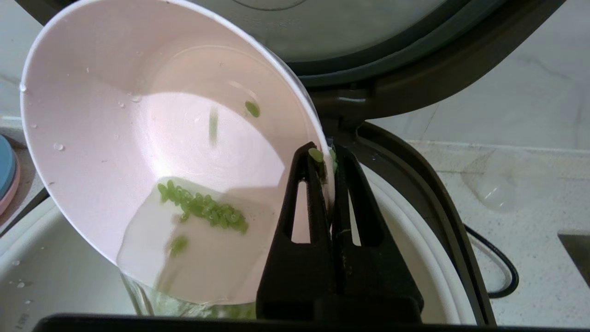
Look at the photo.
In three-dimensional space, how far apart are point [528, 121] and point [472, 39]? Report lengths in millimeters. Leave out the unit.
337
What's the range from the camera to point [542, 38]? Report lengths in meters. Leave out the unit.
0.321
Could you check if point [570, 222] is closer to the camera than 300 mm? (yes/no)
No.
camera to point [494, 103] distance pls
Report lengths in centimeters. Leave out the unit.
38.7
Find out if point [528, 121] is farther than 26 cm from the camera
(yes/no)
Yes.
